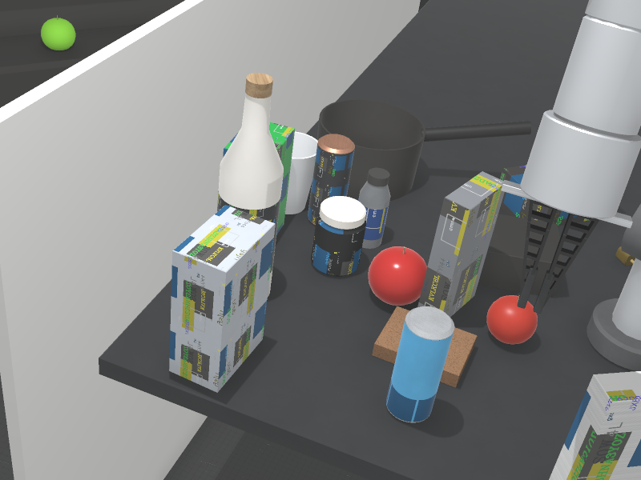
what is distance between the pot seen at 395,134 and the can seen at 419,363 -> Straight-line distance, the pot seen at 395,134 to the can seen at 419,363: 0.607 metres.
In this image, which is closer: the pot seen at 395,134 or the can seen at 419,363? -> Of the pot seen at 395,134 and the can seen at 419,363, the shallower in depth is the can.
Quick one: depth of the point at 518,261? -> The distance between the lens and the point at 518,261 is 1.166 metres.
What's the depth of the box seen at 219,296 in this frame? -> The z-distance from the camera to the box seen at 219,296 is 0.891 metres.
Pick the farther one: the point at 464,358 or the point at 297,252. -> Of the point at 464,358 and the point at 297,252, the one sitting further away is the point at 297,252.
